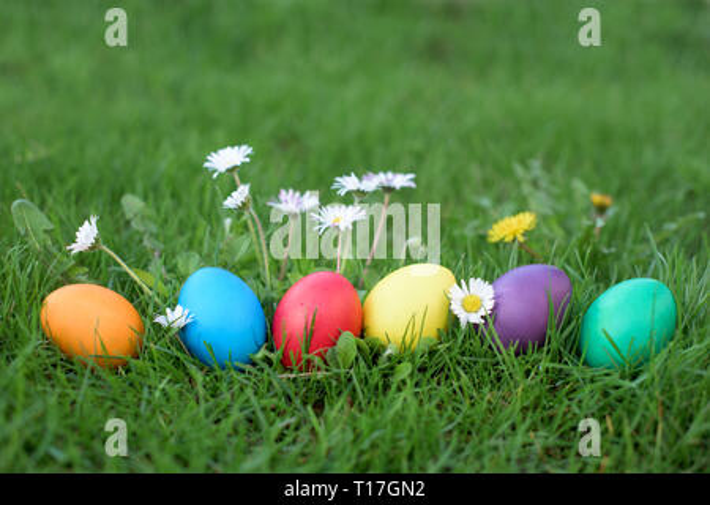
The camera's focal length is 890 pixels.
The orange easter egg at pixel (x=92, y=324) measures 0.038 m across.
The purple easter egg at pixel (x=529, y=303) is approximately 0.040 m in width.
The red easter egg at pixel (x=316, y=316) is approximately 0.036 m in width.
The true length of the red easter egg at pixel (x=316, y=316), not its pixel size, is 0.051 m.
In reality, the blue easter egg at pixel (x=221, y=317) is 0.044 m wide.
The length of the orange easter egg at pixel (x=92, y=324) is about 0.054 m.
